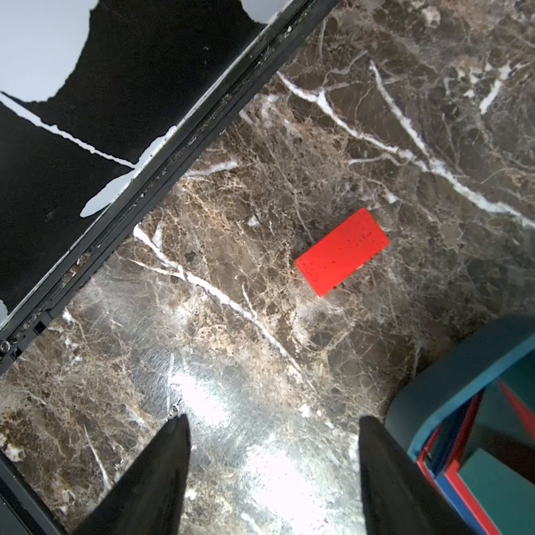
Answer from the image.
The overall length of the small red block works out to 6 cm.
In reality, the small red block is 3 cm wide.
